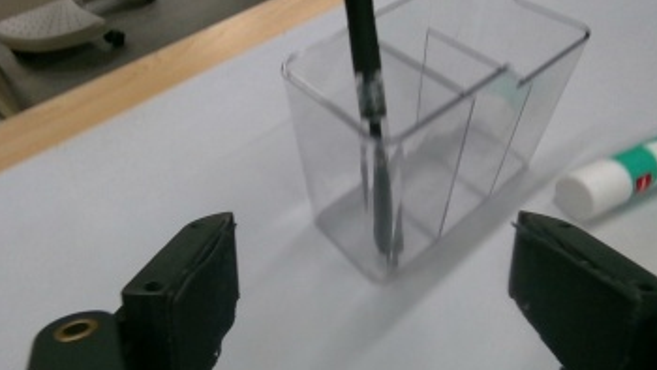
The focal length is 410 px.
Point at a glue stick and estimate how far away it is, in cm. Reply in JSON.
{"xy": [599, 186], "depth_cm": 20.5}
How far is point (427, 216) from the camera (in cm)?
18.5
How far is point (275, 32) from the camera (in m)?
0.40
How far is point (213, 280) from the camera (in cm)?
8.4
